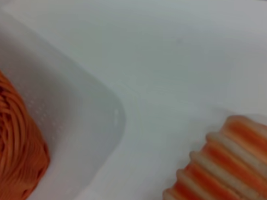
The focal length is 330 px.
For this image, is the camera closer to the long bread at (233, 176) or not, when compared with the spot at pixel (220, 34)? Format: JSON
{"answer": true}
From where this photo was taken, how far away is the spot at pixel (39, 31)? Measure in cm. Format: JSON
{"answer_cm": 35.1}
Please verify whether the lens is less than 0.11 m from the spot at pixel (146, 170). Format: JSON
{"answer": false}
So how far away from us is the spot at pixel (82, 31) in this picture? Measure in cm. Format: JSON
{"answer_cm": 32.8}
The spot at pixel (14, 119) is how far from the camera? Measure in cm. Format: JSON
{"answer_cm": 19.8}
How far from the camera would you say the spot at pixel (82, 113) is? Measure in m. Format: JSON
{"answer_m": 0.294}
